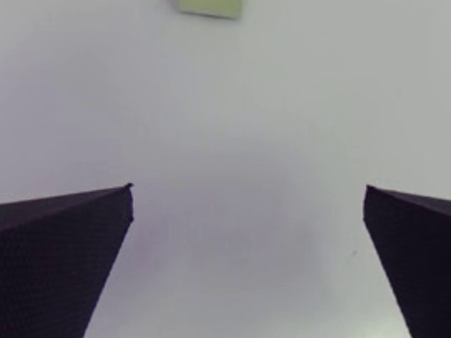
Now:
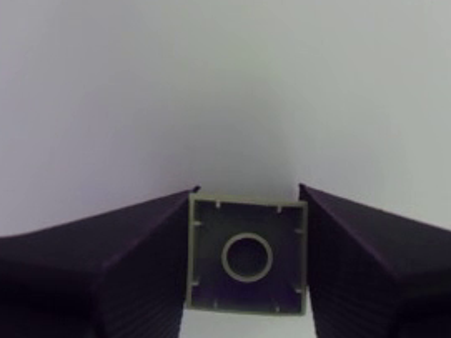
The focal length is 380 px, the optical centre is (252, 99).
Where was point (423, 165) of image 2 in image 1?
out of view
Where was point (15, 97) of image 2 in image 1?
out of view
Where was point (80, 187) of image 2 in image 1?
out of view
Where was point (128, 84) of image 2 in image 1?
out of view
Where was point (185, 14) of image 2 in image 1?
out of view
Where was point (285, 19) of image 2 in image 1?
out of view
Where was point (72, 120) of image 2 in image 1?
out of view
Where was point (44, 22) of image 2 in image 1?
out of view
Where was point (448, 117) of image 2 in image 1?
out of view
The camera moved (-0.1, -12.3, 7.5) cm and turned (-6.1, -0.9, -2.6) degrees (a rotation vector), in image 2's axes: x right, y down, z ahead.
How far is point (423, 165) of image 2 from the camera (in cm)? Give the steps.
Match in image 1: out of view, so can't triangulate
Depth ≈ 12.6 cm
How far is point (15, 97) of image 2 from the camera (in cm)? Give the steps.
Match in image 1: out of view, so can't triangulate
Depth ≈ 11.9 cm
